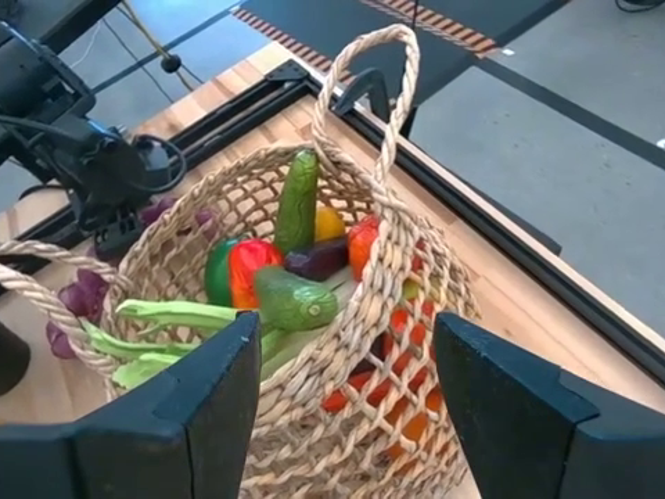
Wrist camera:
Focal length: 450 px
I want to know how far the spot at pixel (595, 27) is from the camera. Roughly 73.1 in
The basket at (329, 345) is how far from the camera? Roughly 10.7 in
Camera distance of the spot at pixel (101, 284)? Roughly 22.8 in
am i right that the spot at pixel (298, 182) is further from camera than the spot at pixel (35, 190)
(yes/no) No
